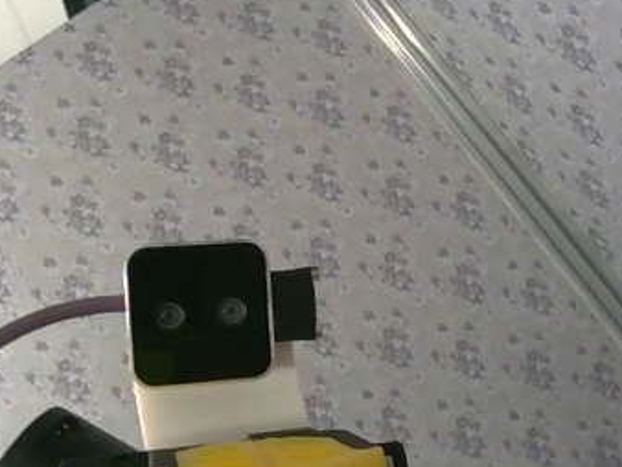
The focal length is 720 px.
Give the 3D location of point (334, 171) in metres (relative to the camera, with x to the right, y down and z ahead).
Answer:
(0.026, -0.070, 0.827)

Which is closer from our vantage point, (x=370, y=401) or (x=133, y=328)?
(x=133, y=328)

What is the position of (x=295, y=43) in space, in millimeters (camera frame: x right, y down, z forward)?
(-18, -221, 847)

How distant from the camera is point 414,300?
816mm

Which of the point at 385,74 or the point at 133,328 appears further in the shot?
the point at 385,74

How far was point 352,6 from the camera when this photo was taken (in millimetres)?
869

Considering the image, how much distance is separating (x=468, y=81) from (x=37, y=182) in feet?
1.606

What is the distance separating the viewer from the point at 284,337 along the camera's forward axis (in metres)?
0.223

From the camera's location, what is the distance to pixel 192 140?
802 millimetres

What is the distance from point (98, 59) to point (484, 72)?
425 millimetres

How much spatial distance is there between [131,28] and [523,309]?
1.808ft

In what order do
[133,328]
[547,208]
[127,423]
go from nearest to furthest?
[133,328] < [127,423] < [547,208]

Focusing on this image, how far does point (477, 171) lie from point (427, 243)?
11.0cm

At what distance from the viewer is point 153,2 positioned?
0.822 meters

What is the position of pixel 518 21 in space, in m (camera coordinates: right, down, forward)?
(0.201, -0.206, 0.705)

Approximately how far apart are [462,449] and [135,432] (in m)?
0.358

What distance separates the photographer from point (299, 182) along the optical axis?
0.817 metres

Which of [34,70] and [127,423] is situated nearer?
[127,423]

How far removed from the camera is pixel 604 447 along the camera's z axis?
82.4 cm

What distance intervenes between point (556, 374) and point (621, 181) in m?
0.242

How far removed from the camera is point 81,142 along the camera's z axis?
777 millimetres

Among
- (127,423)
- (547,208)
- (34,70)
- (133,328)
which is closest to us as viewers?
(133,328)

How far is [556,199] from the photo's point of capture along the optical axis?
834mm
